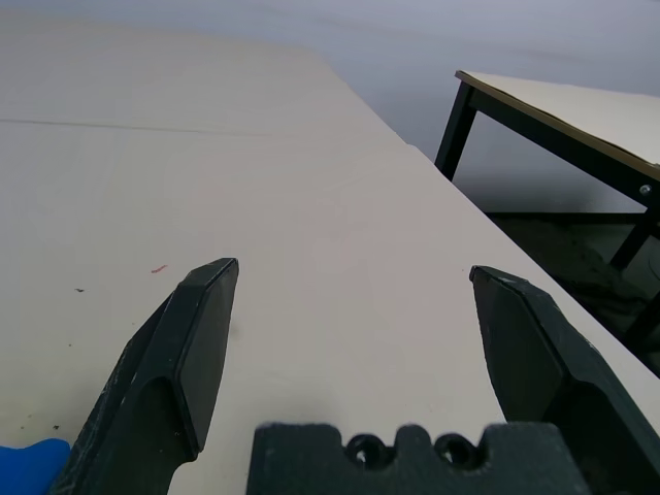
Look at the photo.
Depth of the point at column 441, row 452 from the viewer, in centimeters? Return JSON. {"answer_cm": 6.1}
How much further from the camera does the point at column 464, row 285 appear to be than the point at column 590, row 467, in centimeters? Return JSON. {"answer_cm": 15.5}
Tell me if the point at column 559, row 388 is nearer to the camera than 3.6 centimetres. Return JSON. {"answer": false}
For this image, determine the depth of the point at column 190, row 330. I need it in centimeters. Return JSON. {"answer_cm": 8.1}
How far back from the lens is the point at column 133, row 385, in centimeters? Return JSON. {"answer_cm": 6.8}
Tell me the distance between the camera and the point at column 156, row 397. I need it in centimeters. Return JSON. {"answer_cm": 7.1}
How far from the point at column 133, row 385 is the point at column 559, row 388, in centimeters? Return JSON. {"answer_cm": 7.9}
